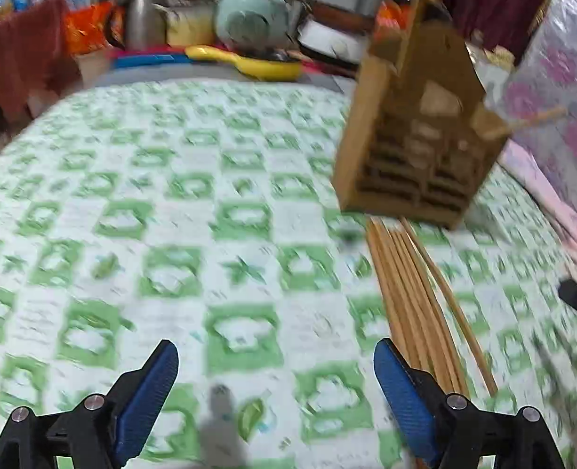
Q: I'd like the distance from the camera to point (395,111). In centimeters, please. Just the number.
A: 19.6
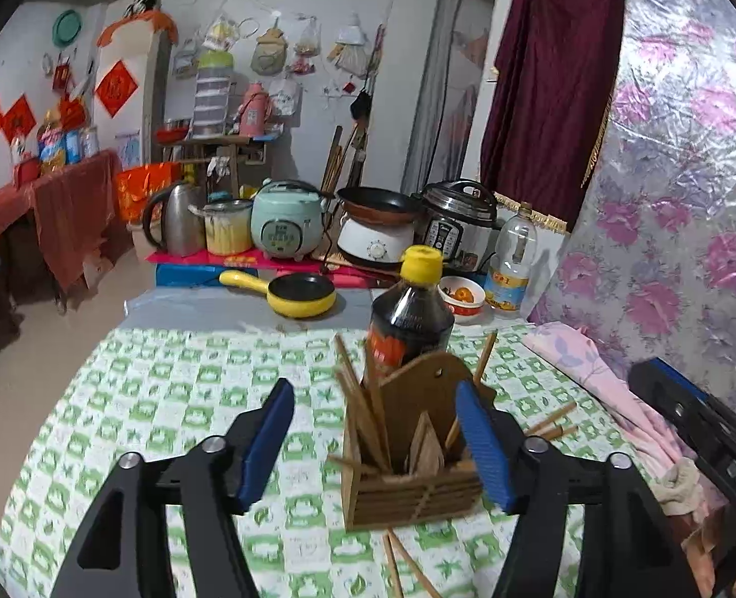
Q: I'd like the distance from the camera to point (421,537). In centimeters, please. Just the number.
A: 25.7
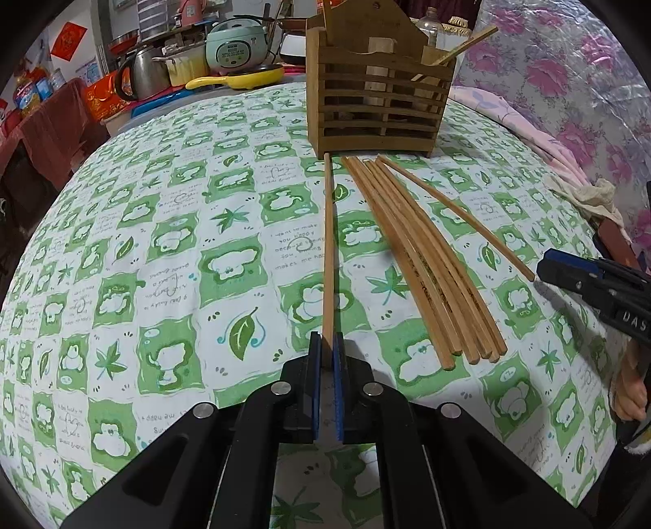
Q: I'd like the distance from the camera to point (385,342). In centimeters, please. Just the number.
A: 12.9
